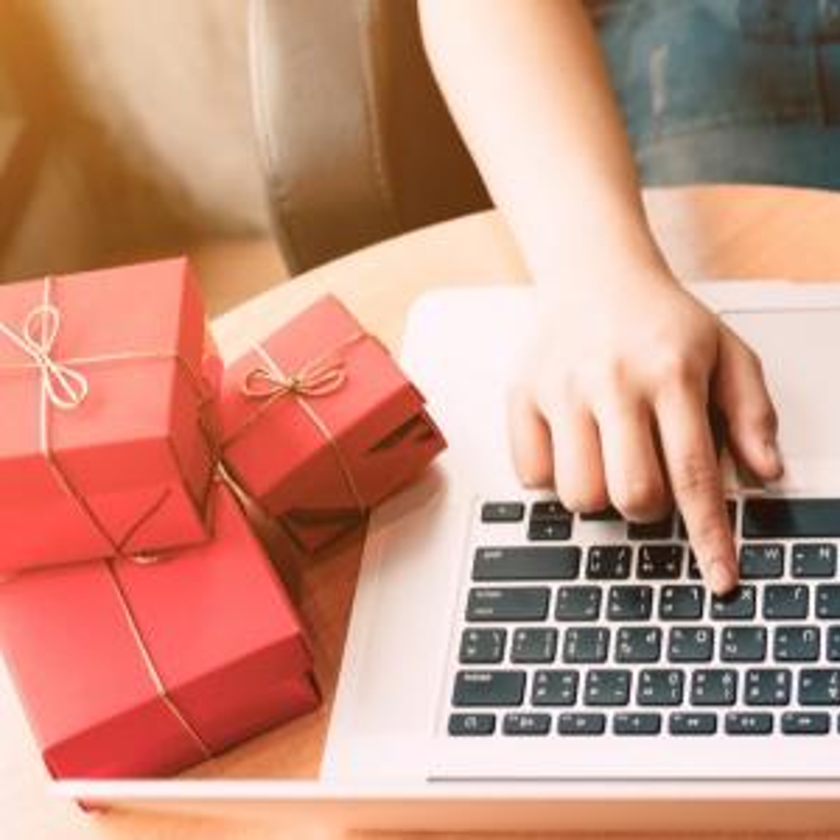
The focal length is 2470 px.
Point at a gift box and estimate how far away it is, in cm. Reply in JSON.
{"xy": [323, 424], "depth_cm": 86.1}
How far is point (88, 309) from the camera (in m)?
0.839
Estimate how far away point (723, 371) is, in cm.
88.8
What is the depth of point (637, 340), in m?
0.885
